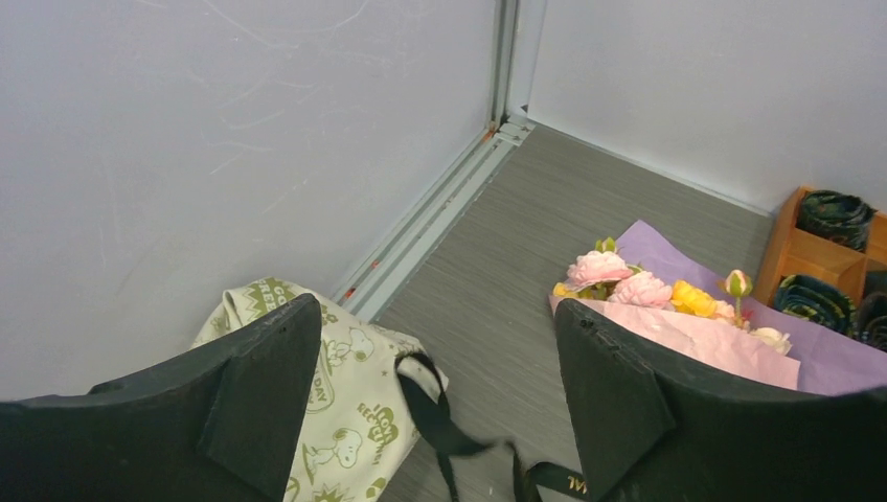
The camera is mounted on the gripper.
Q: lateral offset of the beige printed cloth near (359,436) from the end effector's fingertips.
7.5 cm left
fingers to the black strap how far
About 36.9 cm
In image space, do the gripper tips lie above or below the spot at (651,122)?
Below
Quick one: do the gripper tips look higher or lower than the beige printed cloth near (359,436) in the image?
Higher
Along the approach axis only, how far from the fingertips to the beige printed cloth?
About 5.5 cm
